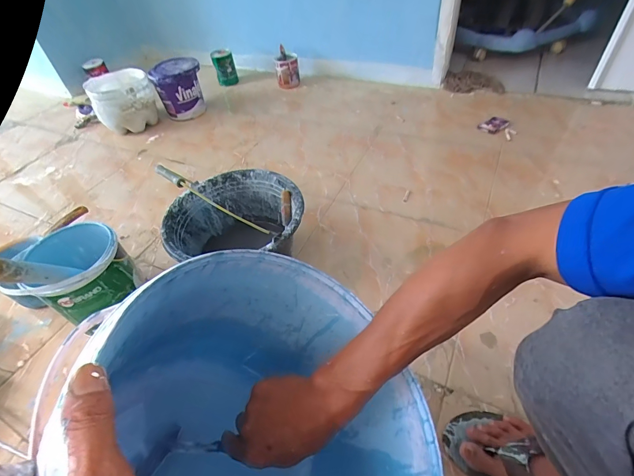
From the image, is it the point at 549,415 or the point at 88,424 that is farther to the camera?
the point at 549,415

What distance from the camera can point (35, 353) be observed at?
0.74m

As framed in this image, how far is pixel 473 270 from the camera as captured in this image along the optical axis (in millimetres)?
308

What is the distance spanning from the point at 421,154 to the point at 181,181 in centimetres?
81.4

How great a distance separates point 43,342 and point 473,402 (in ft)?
2.96

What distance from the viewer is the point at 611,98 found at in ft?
4.01

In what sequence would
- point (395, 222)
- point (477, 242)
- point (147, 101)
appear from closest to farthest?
point (477, 242) < point (395, 222) < point (147, 101)

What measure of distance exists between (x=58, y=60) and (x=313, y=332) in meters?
2.00

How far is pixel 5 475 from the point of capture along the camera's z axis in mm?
179

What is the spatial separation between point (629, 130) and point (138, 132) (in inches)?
69.31

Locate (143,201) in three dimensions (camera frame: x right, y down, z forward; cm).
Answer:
(-54.6, -11.4, 106.1)

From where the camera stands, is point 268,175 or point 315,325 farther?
point 268,175

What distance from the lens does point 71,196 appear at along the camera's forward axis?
1.14 metres

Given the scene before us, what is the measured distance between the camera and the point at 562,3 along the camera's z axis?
1597 mm

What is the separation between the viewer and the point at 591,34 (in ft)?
5.73

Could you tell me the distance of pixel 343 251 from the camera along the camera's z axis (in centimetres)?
84.6

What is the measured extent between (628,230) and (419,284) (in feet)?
0.52

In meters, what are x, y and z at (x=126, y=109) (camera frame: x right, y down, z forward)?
(-0.731, -0.494, 1.298)

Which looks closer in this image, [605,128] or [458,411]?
[458,411]

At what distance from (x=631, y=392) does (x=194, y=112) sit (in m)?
1.57

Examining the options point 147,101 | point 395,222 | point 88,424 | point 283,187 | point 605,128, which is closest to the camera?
point 88,424

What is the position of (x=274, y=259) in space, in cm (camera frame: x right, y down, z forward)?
(-4.7, 2.3, 36.9)

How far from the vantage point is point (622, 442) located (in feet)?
0.67
